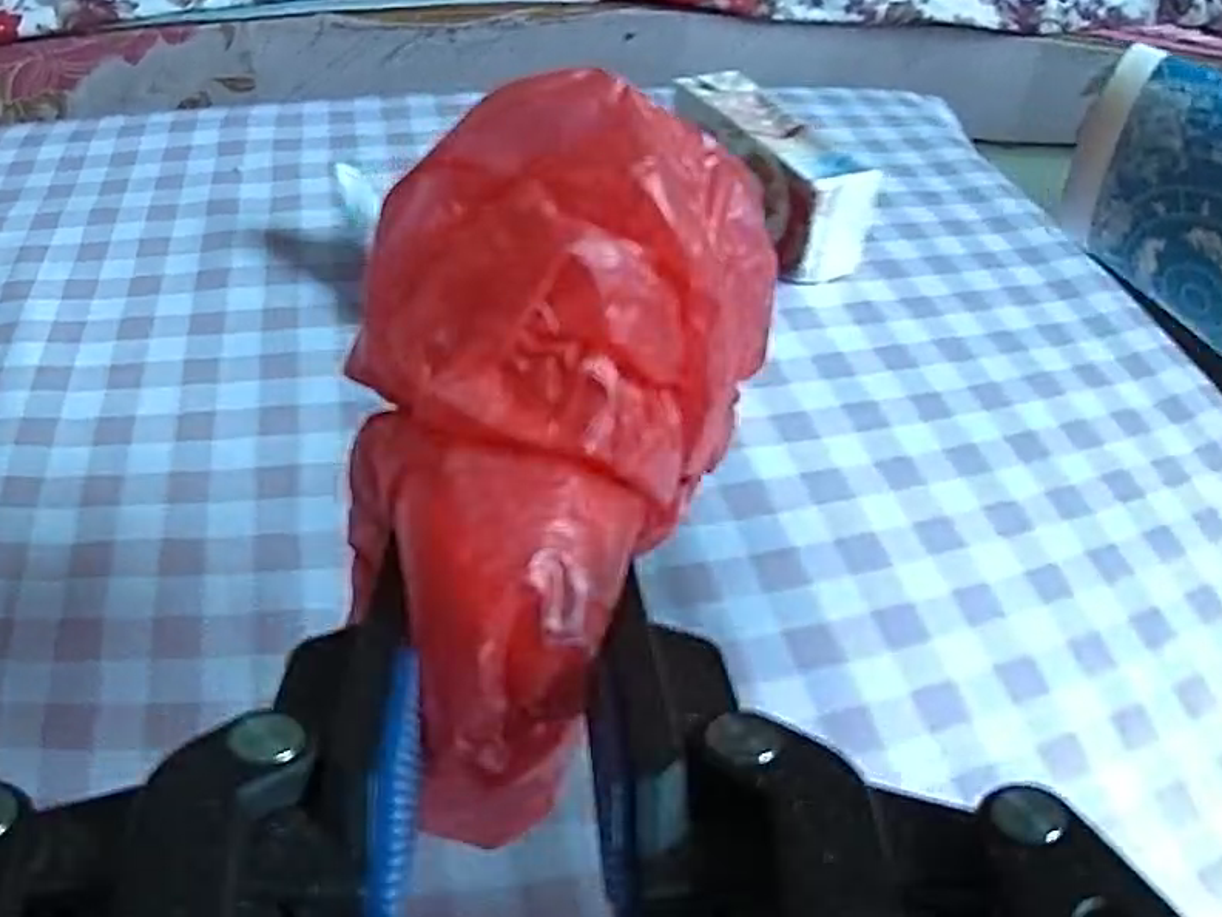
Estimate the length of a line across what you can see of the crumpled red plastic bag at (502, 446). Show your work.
True span ≈ 4.1 cm
Endpoints: (362, 387), (680, 522)
Span in the image = sqrt((680 - 362)^2 + (522 - 387)^2) = 345 px
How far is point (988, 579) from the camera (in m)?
0.260
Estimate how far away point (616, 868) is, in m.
0.072
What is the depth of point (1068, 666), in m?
0.231
